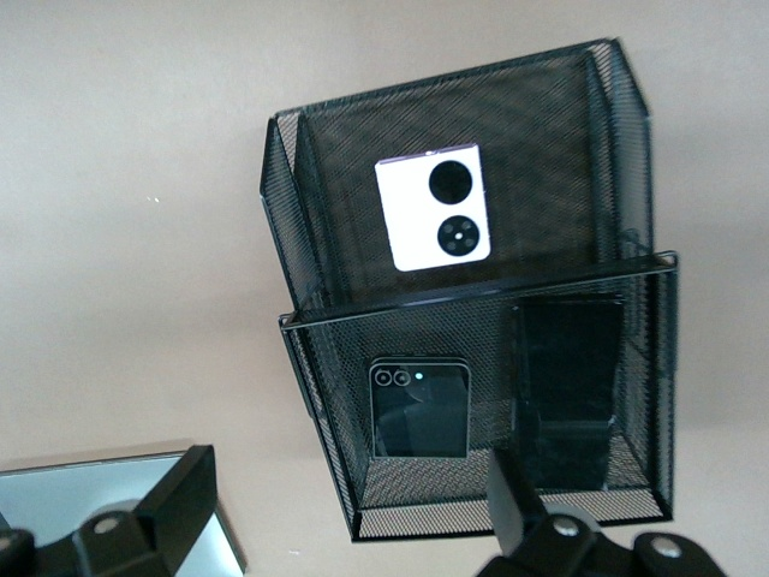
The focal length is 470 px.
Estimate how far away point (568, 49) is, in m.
0.349
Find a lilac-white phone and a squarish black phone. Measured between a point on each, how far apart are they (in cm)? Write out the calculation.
Lilac-white phone: pixel (434, 225), depth ≈ 35.1 cm
Squarish black phone: pixel (419, 409), depth ≈ 34.5 cm
Difference in the image plane ≈ 13.8 cm
Depth difference = 35.1 - 34.5 = 0.6 cm
Distance = √(difference in the image plane² + depth difference²) = √(13.8² + 0.6²) = 13.8 cm
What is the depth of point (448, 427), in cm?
34.8
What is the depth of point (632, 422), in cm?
38.0
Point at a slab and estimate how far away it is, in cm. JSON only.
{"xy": [564, 374], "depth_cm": 31.9}
